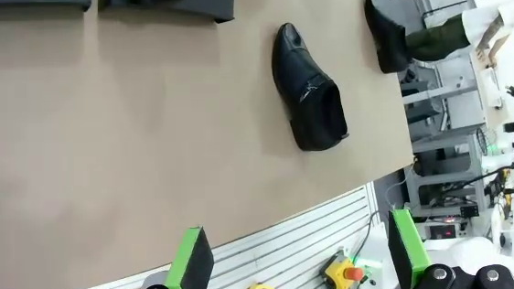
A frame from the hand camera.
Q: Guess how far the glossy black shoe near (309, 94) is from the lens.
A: about 61.8 cm
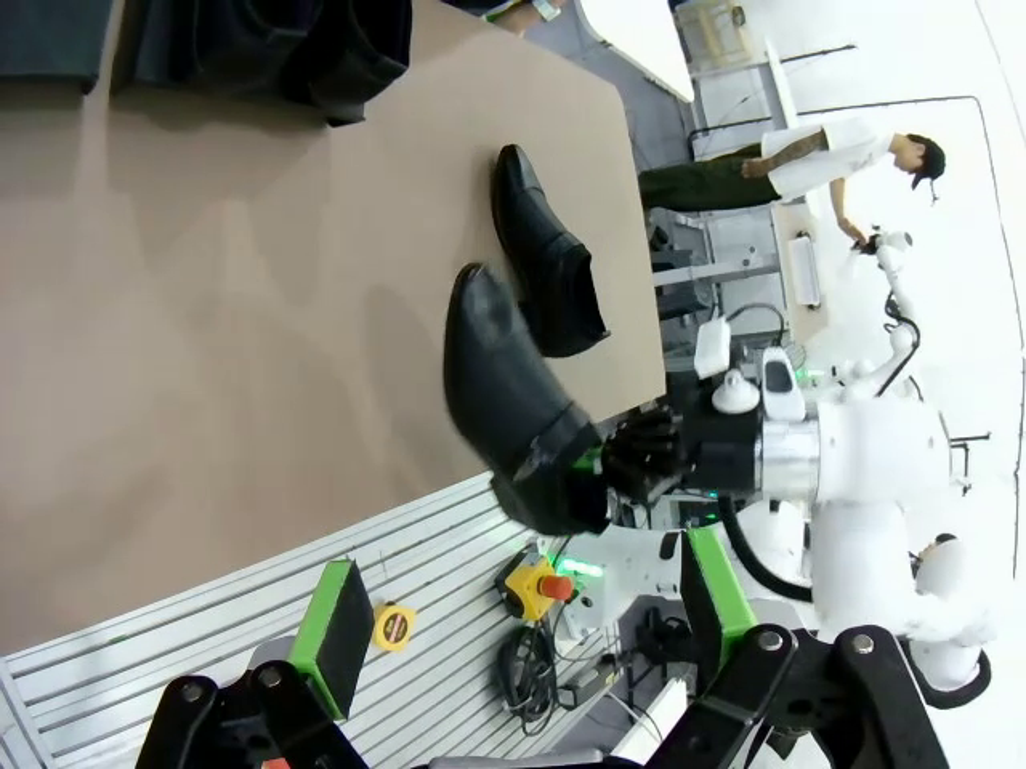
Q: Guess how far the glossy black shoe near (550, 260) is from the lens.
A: about 66.1 cm
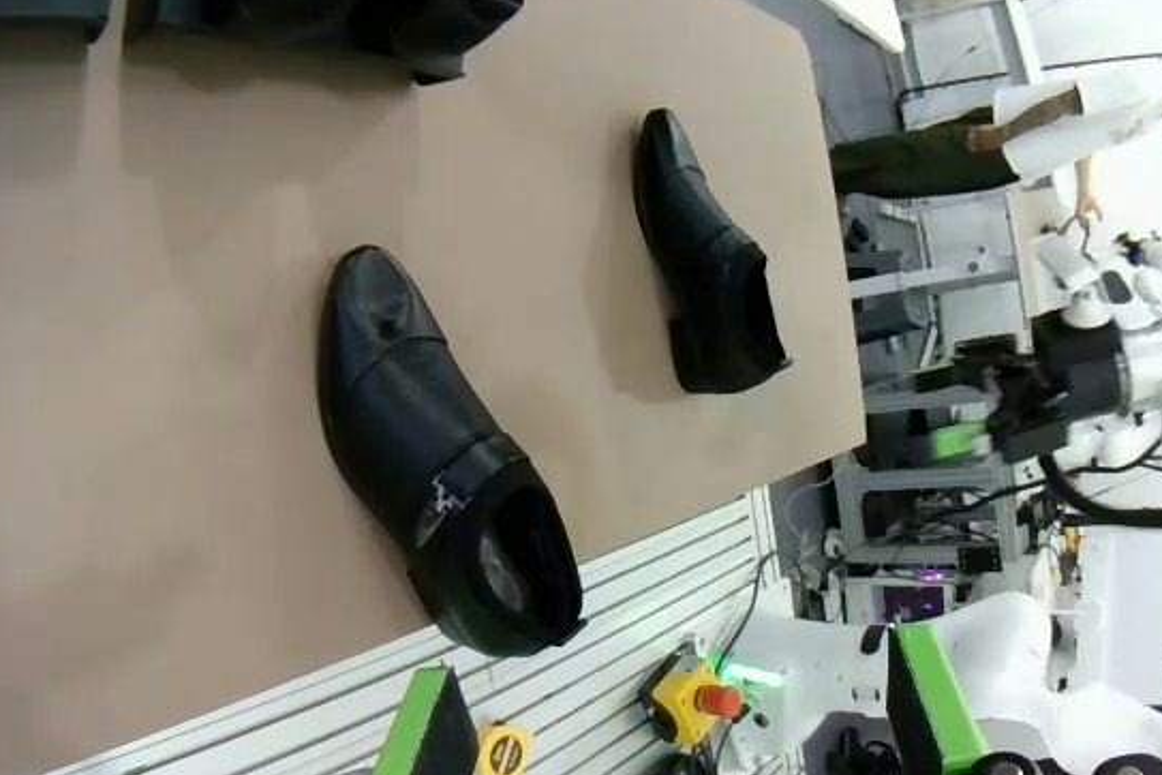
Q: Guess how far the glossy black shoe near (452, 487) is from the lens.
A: about 42.9 cm
